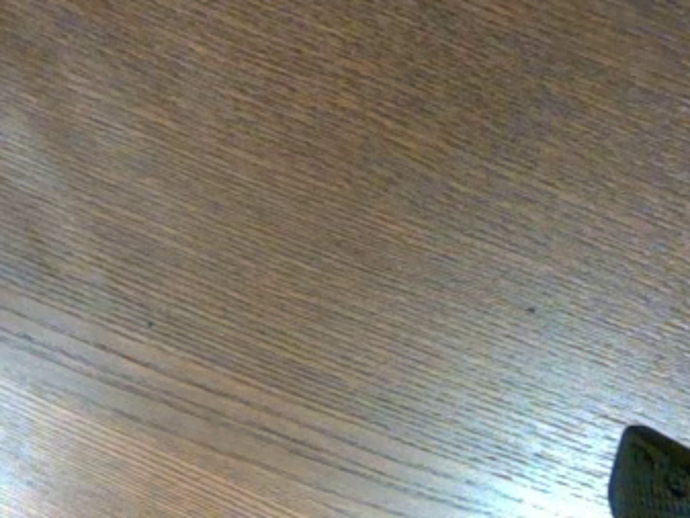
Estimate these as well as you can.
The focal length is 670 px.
Can you tell how far the spot at <340, 5> is from the camera? I need it in mm. Leave out the unit.
149
Give the range difference of the spot at <349, 263> relative to the spot at <562, 97>. I need it in mm. Leave out the unit.
23
i need the depth for the spot at <496, 140>
I need it in mm. Leave out the unit.
156
If I'm looking through this camera, how far away is the spot at <326, 203>? I need it in mm. Leave out the unit.
168
Camera-to-spot at <273, 146> range? I need it in mm. Leave out the unit.
164
What distance is the spot at <633, 316> from the camera at? I need it in mm. Leave out the unit.
168
